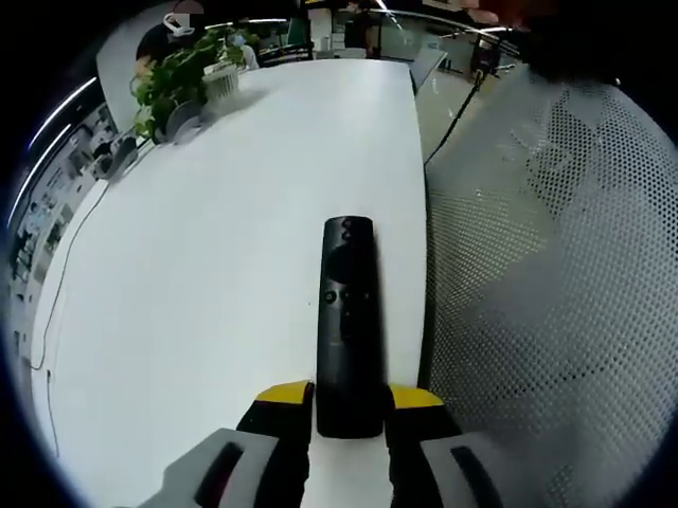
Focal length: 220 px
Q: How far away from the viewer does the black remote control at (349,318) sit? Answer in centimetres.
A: 12.1 centimetres
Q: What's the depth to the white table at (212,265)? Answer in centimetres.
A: 16.5 centimetres
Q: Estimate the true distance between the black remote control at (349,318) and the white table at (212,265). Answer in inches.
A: 5.1 inches
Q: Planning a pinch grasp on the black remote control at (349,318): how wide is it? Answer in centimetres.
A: 3.8 centimetres
